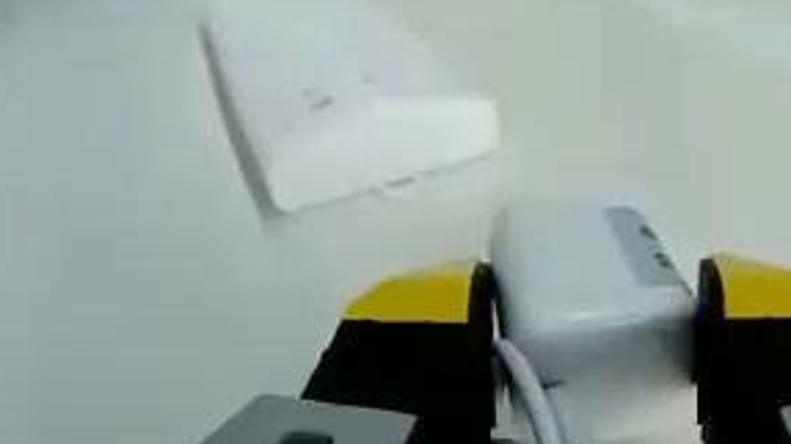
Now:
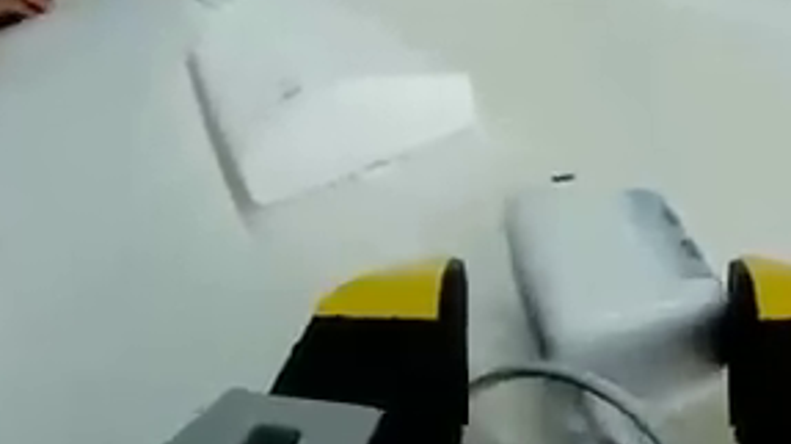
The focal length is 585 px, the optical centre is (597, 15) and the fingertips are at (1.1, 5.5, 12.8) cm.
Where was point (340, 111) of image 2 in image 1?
[370, 129]
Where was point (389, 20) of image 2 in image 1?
[407, 14]
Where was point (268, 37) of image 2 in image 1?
[287, 20]
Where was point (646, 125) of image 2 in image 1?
[654, 160]
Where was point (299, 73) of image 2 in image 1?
[328, 82]
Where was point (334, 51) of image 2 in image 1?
[357, 50]
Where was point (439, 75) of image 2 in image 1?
[467, 99]
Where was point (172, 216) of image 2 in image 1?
[187, 205]
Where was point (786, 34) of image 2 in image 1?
out of view
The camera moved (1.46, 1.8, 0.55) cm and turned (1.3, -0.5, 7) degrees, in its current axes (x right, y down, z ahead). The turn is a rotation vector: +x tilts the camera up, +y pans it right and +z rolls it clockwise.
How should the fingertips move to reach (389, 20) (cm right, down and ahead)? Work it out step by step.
Same point in image 1: (407, 14)
Lens distortion: small
With the camera's turn undone = (407, 14) rotated by (-1.3, 0.5, -7) degrees = (415, 50)
Shift in y = 50 - 20 = 30 px
Pixels from centre = 50 - 15 = 35 px
Depth = (focal length * move down - pixels from centre * move ahead) / shift = (585 * 1.8 - 35 * 0.55) / 30 = (1053 - 19.25) / 30 = 1033.75 / 30 = 34.5 cm
Right of the camera ≈ -12.8 cm
Down from the camera ≈ 0.3 cm
From the fingertips = (right, down, depth) - fingertips = (-12.8, 0.3, 34.5) - (1.1, 5.5, 12.8) = (-13.9, -5.2, 21.7) cm
If I closed now, would that point be between the fingertips? no
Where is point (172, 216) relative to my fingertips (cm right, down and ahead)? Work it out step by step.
Same point in image 1: (187, 205)
Lens distortion: too large to triangulate
Estimated depth ≈ 15.5 cm
Right of the camera ≈ -14.8 cm
Down from the camera ≈ 7.0 cm
From the fingertips = (right, down, depth) - fingertips = (-14.8, 7.0, 15.5) - (1.1, 5.5, 12.8) = (-15.9, 1.5, 2.7) cm
If I closed now, would that point be between the fingertips? no
